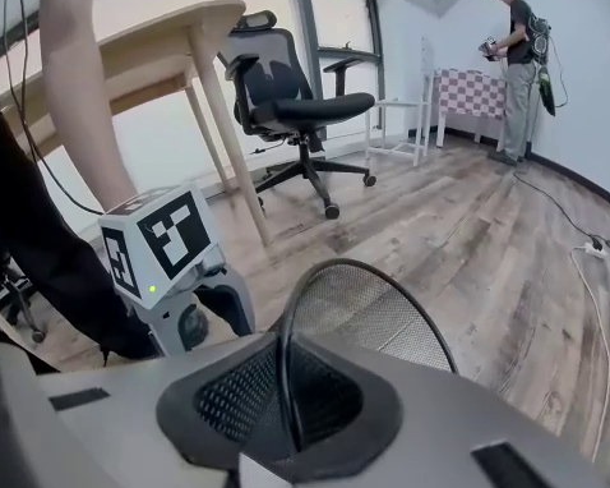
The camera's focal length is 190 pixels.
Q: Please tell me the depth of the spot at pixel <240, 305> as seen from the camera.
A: I'd say 0.217 m.
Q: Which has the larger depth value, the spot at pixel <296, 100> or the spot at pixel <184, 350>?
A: The spot at pixel <296, 100> is more distant.
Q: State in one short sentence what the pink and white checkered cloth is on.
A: The checkered cloth is on a table near the back wall.
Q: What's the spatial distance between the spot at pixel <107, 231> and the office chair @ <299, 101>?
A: Looks like 0.677 m.
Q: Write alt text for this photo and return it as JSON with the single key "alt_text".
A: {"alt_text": "Wide-angle view from a gripper of a room with a wood-look floor, a black office chair, a wooden table and a person standing in the background."}
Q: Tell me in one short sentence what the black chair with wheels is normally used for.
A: It is normally used for sitting at a desk while working.
